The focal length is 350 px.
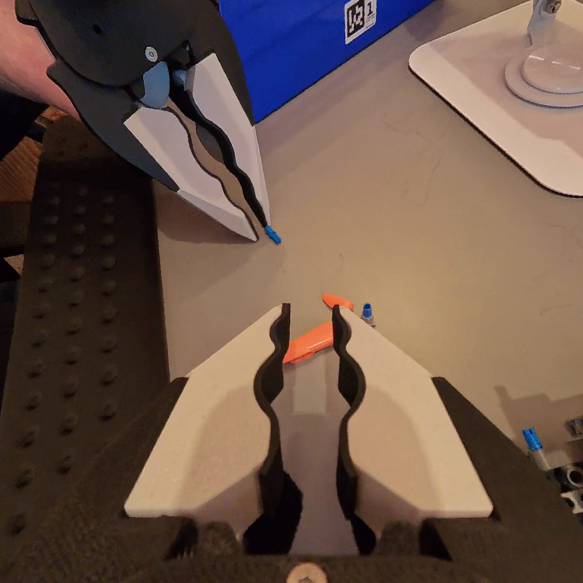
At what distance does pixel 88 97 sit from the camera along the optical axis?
0.640 feet

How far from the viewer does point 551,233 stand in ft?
0.740

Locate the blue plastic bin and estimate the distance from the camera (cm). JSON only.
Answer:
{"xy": [300, 70], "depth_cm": 35.2}

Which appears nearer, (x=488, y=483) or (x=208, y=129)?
(x=488, y=483)

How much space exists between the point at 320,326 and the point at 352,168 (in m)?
0.146

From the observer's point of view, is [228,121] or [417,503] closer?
[417,503]

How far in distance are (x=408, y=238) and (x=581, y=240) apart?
0.346 feet

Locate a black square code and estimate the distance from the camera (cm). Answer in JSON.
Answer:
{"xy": [360, 12], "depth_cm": 36.0}

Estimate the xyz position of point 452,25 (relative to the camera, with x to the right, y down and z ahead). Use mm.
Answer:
(162, -255, 382)

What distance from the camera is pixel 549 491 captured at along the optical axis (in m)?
0.059

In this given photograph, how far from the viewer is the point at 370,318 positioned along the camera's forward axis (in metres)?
0.205

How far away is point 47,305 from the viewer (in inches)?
9.80

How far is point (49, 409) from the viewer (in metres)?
0.204

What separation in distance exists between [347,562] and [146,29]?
0.771 ft

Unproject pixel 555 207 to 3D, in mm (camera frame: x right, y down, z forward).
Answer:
(177, -53, 236)

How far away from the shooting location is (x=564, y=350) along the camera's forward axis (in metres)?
0.182

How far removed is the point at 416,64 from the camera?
0.351 m

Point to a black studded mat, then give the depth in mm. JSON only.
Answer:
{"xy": [72, 330], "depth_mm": 233}

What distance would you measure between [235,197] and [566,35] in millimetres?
313

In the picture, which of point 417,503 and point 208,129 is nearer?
point 417,503
